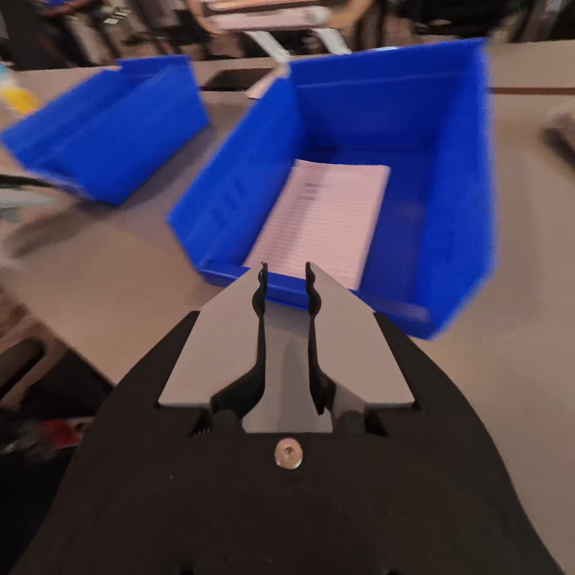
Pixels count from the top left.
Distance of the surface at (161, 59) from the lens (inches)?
16.9 in
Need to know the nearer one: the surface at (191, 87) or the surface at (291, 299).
the surface at (291, 299)
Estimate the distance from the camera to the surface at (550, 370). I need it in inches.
6.9 in
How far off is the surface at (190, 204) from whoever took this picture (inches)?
8.1 in
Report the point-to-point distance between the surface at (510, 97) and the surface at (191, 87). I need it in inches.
20.3 in
